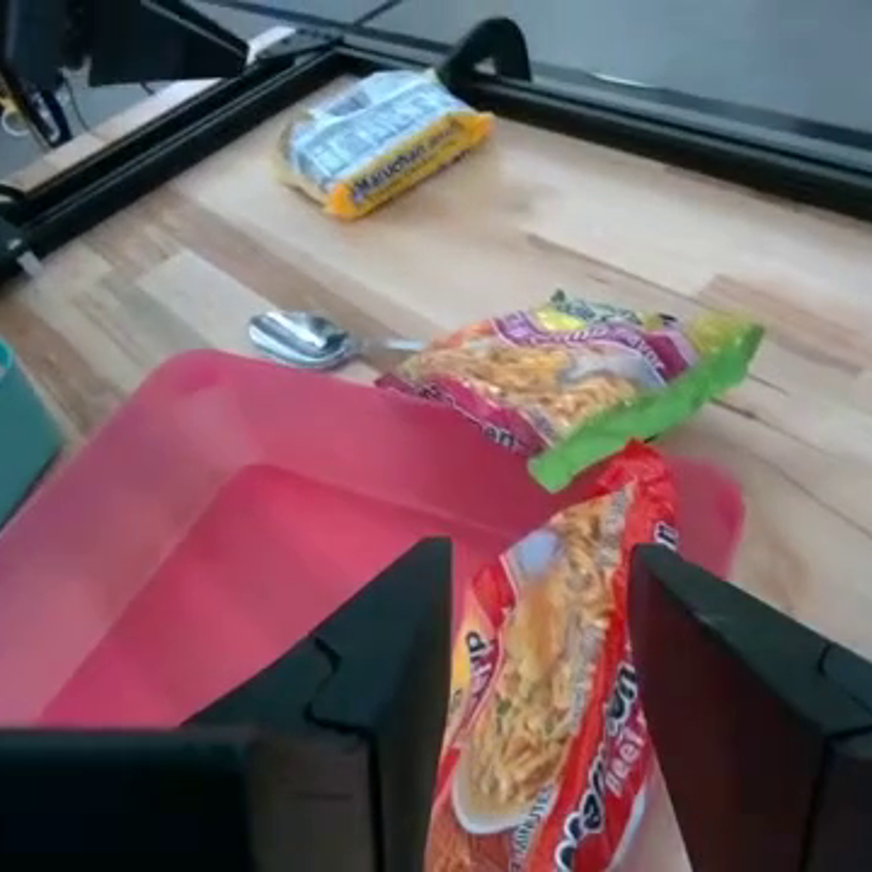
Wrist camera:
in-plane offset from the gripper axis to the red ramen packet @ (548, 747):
0.7 cm right / 7.1 cm down
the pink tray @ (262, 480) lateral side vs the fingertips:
left
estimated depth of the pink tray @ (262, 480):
38.2 cm
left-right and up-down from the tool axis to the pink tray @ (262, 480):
11.2 cm left / 9.7 cm down
